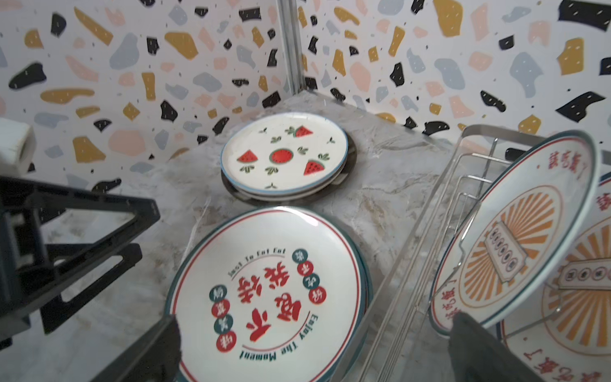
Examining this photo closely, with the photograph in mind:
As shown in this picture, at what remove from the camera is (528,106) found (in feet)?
1.25

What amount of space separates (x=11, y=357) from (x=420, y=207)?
0.49 meters

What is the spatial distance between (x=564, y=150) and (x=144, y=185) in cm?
55.9

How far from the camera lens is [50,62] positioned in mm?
427

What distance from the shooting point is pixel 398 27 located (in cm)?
46.1

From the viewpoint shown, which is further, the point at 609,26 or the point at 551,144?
the point at 609,26

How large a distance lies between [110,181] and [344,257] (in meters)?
0.50

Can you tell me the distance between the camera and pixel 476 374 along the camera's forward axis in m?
0.08

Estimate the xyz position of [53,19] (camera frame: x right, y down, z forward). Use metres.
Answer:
(-0.375, -0.241, 0.410)

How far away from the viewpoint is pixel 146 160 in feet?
1.91

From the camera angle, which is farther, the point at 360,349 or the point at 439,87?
the point at 439,87

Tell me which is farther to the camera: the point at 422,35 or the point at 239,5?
the point at 239,5

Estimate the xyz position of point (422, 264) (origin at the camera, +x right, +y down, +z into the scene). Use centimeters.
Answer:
(13.8, 8.0, 32.3)

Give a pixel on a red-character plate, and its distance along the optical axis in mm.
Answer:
(269, 301), 296 mm

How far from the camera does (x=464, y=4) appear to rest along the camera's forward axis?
374 millimetres

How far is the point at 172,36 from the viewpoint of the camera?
1.681 feet

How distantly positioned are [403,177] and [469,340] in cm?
36.5

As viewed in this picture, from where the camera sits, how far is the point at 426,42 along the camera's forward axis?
439 mm
